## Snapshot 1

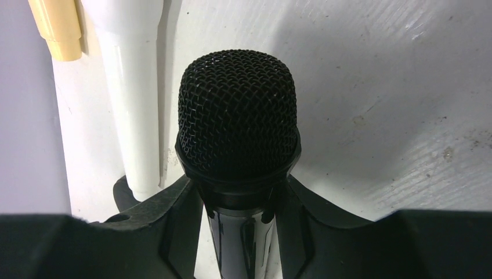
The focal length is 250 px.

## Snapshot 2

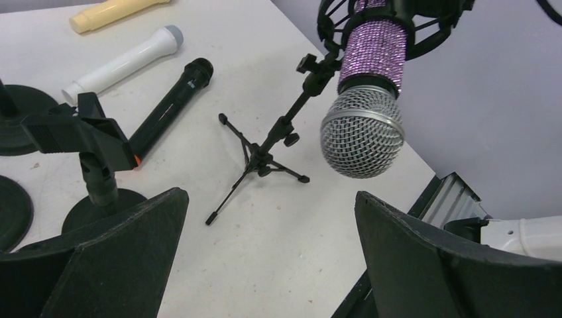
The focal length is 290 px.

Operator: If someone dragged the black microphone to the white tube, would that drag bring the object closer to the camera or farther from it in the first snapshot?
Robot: farther
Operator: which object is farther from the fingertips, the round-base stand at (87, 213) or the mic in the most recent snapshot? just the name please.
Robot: round-base stand
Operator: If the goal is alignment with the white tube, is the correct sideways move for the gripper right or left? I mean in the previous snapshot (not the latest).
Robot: left
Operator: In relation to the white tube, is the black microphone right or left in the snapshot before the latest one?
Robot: right
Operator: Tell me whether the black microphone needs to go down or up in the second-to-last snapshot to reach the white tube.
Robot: up
